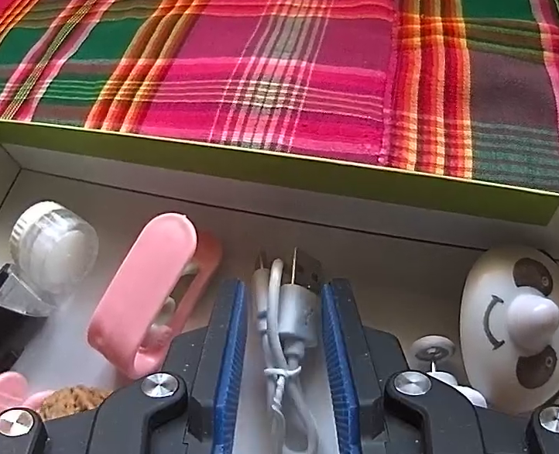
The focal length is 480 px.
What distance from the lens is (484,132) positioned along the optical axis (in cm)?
16.0

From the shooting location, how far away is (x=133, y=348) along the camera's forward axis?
0.398 feet

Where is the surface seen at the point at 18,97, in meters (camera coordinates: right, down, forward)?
(-0.136, -0.064, 0.215)

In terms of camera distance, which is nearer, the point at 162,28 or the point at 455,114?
the point at 455,114

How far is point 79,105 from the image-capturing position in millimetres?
199

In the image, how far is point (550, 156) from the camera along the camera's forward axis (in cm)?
15.1

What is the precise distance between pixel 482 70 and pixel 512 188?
8.9 centimetres

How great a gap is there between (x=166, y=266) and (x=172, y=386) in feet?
0.161

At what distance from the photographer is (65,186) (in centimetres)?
17.6

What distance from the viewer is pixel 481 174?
0.153 metres

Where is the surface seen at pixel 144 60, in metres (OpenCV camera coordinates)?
(-0.064, -0.077, 0.207)

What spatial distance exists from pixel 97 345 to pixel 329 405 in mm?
67

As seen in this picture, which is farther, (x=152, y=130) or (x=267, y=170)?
(x=152, y=130)

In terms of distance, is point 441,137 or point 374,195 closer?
point 374,195

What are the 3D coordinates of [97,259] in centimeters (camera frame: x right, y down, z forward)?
(-6.4, 1.3, 15.9)

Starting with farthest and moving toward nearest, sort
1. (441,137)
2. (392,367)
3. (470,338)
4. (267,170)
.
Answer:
(441,137)
(267,170)
(470,338)
(392,367)

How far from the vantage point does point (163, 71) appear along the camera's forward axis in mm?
200

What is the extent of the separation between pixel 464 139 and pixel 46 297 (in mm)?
151

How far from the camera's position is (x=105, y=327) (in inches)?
4.87

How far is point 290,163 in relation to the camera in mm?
125

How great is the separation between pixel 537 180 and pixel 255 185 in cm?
9.7

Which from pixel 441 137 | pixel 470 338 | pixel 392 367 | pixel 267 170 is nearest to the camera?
pixel 392 367

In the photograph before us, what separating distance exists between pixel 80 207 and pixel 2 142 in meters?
0.044
